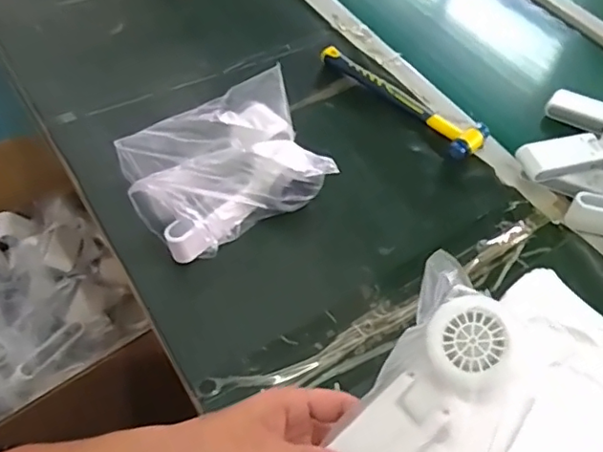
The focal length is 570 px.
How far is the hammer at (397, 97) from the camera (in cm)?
71.6
